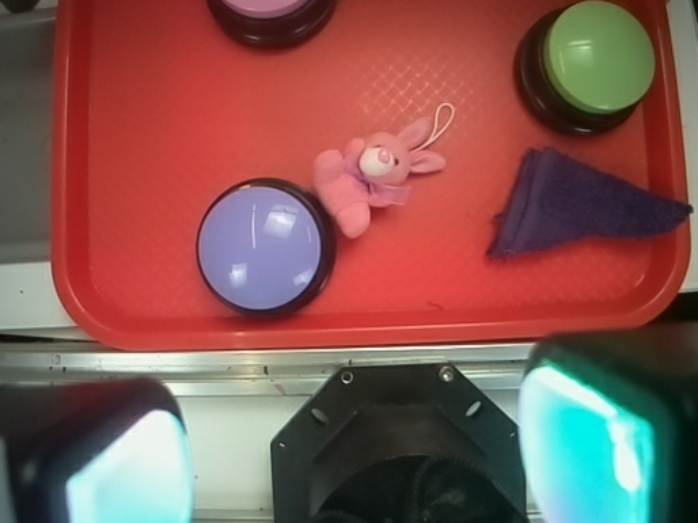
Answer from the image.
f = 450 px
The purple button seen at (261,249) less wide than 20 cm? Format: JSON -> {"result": true}
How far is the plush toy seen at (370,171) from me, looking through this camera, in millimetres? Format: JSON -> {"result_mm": 268}
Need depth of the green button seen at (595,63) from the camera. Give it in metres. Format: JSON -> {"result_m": 0.269}
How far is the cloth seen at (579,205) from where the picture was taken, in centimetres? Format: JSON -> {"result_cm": 28.1}
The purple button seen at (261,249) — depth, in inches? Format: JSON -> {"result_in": 10.7}
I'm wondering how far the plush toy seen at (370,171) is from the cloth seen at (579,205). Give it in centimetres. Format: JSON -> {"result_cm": 13.5}
